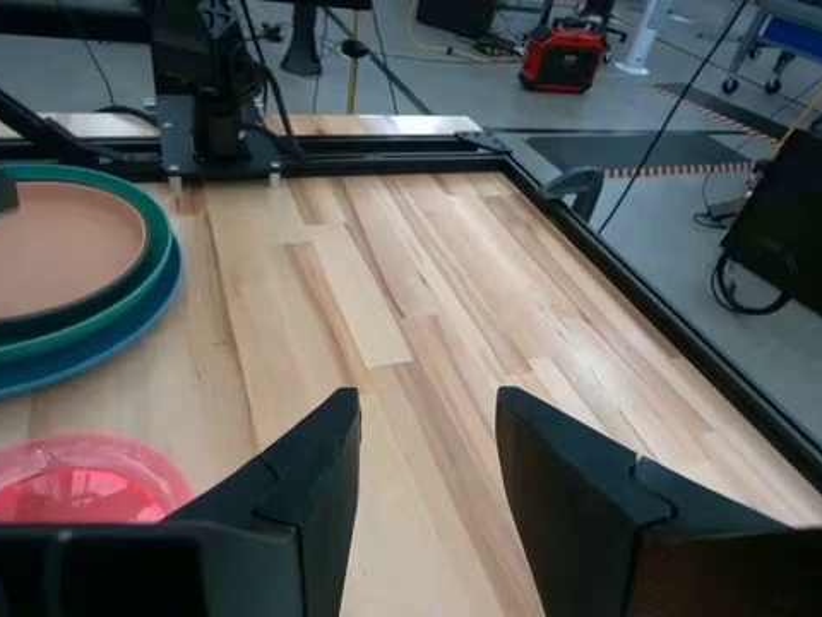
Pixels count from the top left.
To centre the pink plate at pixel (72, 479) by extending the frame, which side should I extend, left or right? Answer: Left.
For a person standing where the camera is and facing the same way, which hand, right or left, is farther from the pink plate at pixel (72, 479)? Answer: Right.
